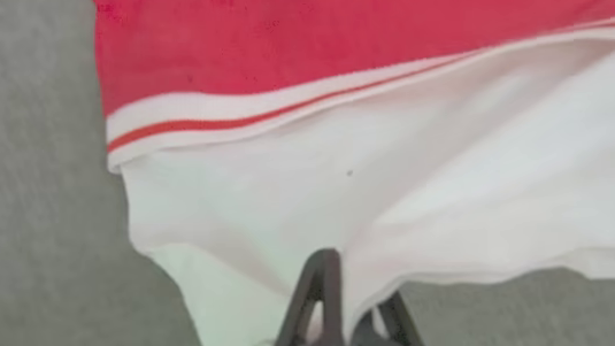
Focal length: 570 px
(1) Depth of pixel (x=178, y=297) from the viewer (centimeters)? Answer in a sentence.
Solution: I'd say 18.0 cm.
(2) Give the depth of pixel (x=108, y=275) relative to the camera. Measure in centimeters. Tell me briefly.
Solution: Roughly 18.2 cm from the viewpoint.
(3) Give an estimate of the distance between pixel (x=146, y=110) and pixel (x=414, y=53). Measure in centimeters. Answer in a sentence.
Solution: I get 8.8 cm.
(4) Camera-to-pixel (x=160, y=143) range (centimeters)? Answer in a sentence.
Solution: I'd say 17.5 cm.
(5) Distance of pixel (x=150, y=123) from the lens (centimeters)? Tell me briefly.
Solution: 17.8 cm or so.
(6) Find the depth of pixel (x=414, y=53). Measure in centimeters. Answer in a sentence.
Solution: I'd estimate 18.5 cm.
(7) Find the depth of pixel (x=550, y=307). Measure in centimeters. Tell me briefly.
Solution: Depth: 17.8 cm.
